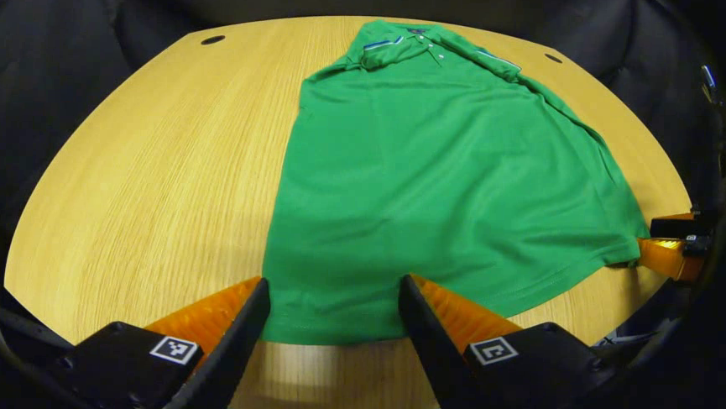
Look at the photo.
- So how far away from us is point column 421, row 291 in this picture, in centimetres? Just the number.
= 13.3
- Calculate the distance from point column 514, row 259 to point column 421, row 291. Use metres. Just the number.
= 0.080
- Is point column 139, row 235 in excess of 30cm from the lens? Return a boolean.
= false
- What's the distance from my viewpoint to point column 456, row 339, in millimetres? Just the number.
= 90
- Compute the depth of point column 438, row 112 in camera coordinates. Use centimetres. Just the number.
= 24.8
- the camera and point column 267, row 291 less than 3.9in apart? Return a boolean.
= false
